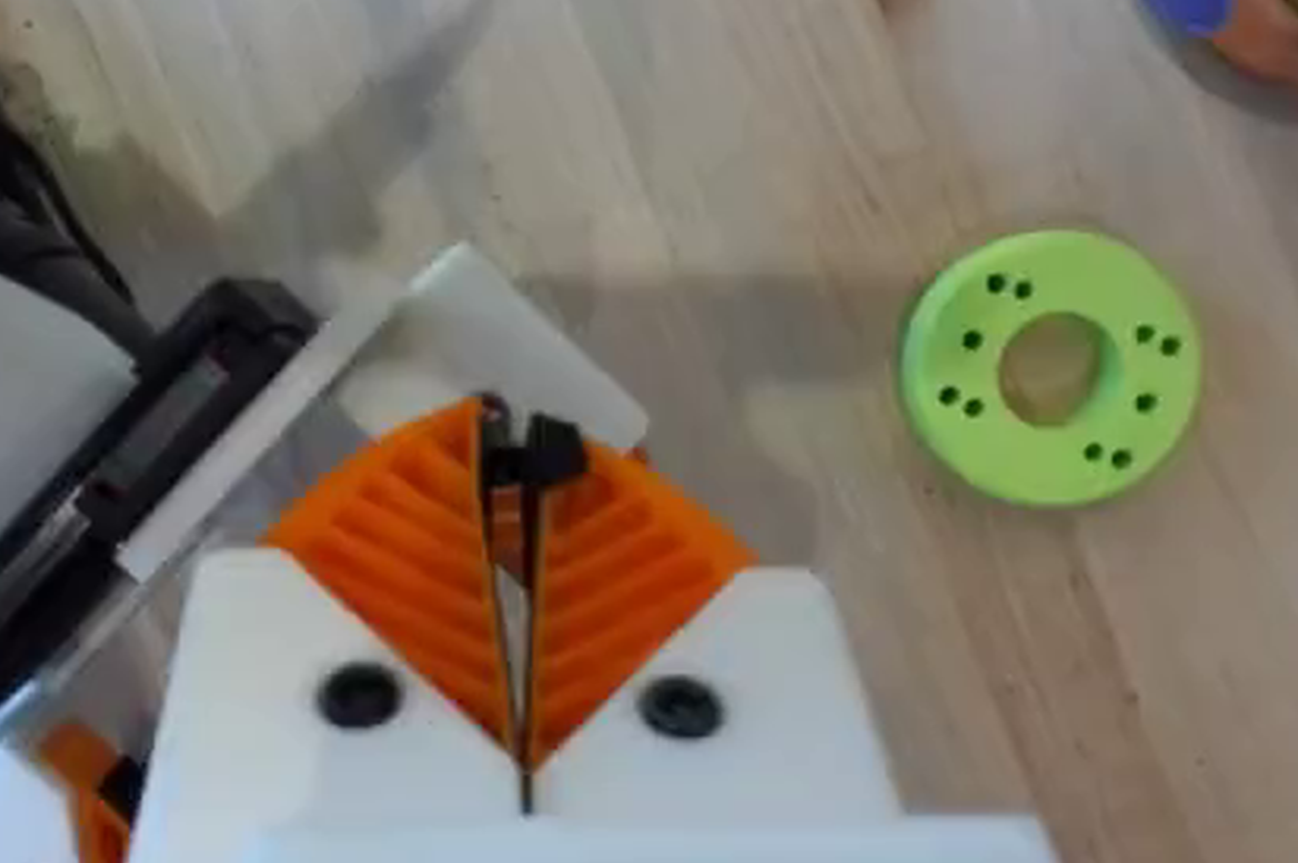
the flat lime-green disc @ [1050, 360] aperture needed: 9.0 centimeters
